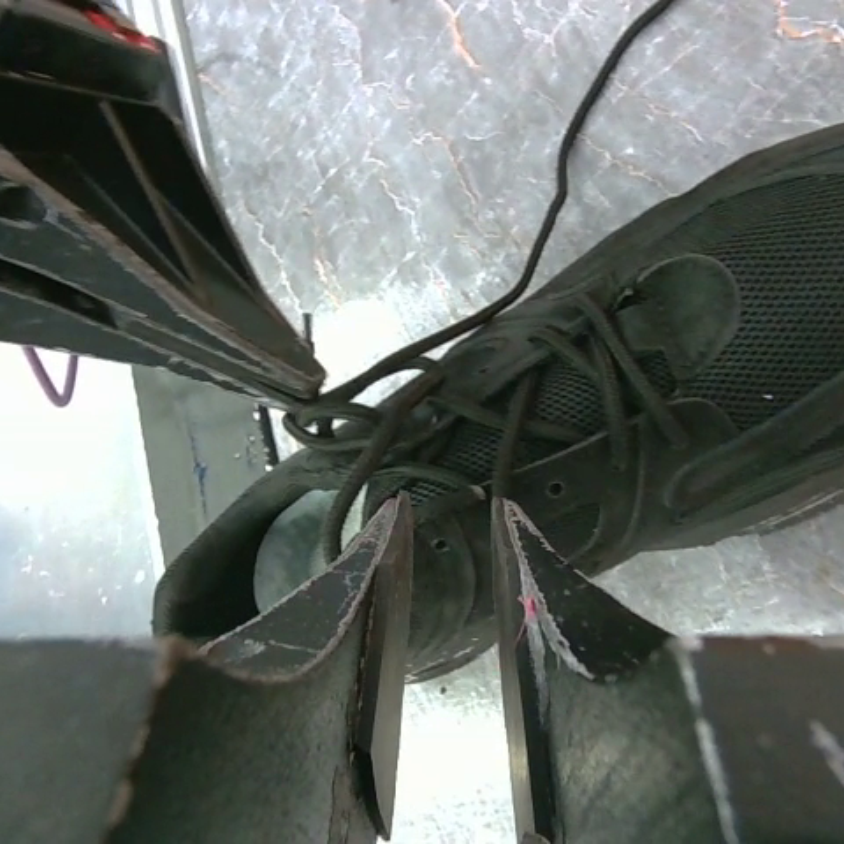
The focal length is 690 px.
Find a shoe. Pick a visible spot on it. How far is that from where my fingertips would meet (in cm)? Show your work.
Where the fingertips would meet: at (452, 519), depth ≈ 14.9 cm
Shoe: at (802, 317), depth ≈ 15.2 cm
Forward = object depth − fingertip depth = 15.2 − 14.9 = 0.3 cm
Right of the fingertips ≈ 7.8 cm
Down from the fingertips ≈ -4.4 cm
Distance = √(forward² + right² + down²) = √(0.3² + 7.8² + (-4.4)²) = 9.0 cm
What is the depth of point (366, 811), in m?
0.09
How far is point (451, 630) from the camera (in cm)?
19.1
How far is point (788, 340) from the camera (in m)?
0.15
